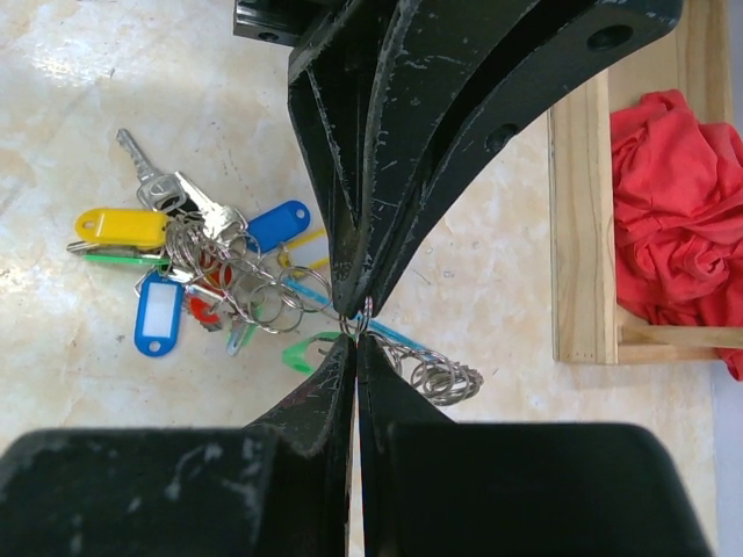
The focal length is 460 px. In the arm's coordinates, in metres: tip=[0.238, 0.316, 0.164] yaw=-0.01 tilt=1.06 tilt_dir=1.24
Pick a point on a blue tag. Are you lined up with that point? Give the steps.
Blue tag: pixel (272, 229)
Spot straight below the gripper: (241, 336)
Error right in the picture ≈ 0.014 m
Error up in the picture ≈ 0.067 m
Picture right, in the arm's axes = (cos(yaw), sin(yaw)) = (cos(-0.01), sin(-0.01)) = (1.000, -0.010)
Picture up, in the arm's axes = (-sin(yaw), cos(yaw)) = (0.010, 1.000)
Move = error right × picture right + error up × picture up = 0.014 × (1.000, -0.010) + 0.067 × (0.010, 1.000) = (0.015, 0.067) m
New position = tip + move = (0.238, 0.316) + (0.015, 0.067) = (0.253, 0.383) m
Distance to move = √(0.015² + 0.067²) = 0.069 m
Lined up (within 0.02 m)? 0.069 ≥ 0.02, so no
